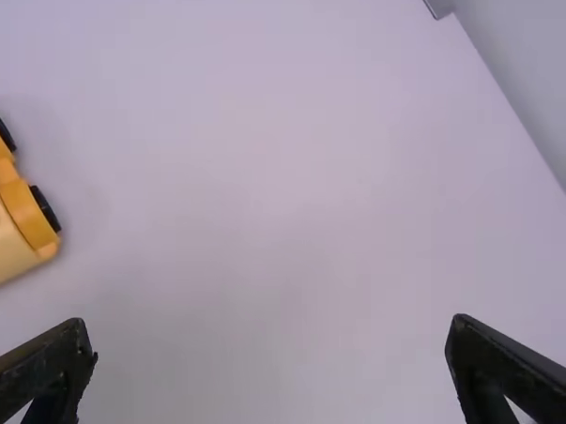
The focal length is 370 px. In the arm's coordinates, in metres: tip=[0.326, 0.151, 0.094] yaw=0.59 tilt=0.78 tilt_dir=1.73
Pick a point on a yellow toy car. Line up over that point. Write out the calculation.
Yellow toy car: pixel (12, 224)
Going straight down, the gripper lands at: (184, 313)
Offset right in the picture ≈ -0.082 m
Offset up in the picture ≈ 0.041 m
Picture right, in the arm's axes = (cos(yaw), sin(yaw)) = (cos(0.59), sin(0.59)) = (0.831, 0.556)
Picture up, in the arm's axes = (-sin(yaw), cos(yaw)) = (-0.556, 0.831)
Move = offset right × picture right + offset up × picture up = -0.082 × (0.831, 0.556) + 0.041 × (-0.556, 0.831) = (-0.091, -0.012) m
Target = tip + move = (0.326, 0.151) + (-0.091, -0.012) = (0.235, 0.139) m
Length of the move = √((-0.091)² + (-0.012)²) = 0.092 m
Lined up before the move (within 0.02 m)? 0.092 ≥ 0.02, so no
